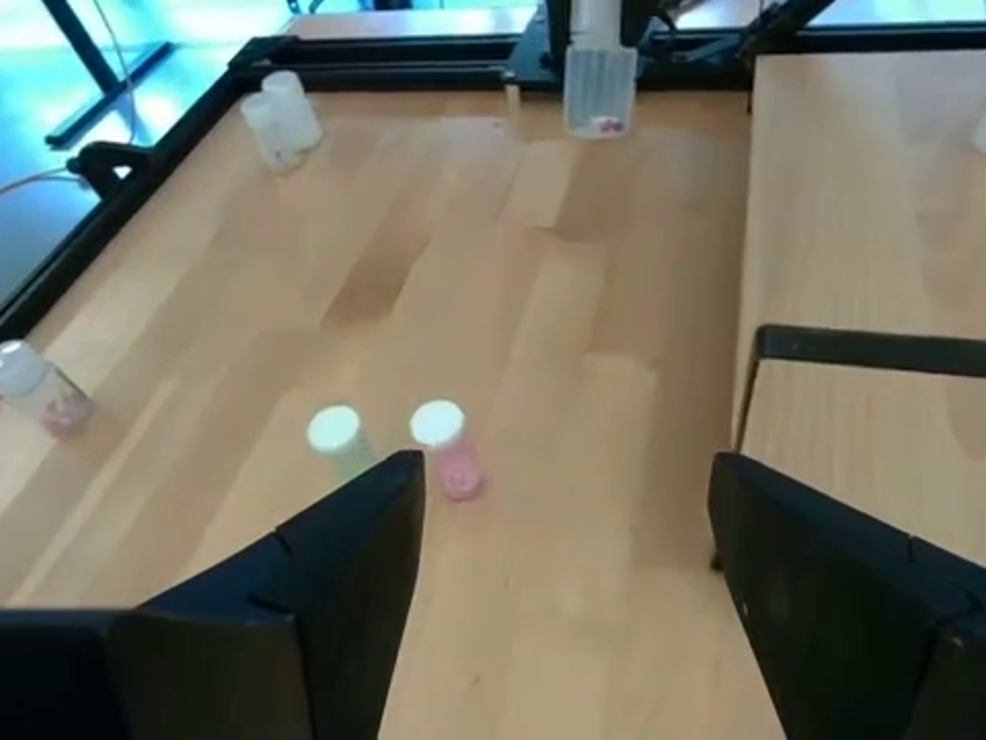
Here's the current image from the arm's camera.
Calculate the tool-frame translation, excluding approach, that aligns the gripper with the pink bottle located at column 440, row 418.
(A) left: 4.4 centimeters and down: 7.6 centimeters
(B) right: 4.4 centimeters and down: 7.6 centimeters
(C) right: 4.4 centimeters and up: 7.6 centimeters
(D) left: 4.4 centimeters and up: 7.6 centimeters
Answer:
(A)
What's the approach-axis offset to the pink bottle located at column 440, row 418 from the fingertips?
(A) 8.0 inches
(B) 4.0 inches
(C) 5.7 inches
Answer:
(A)
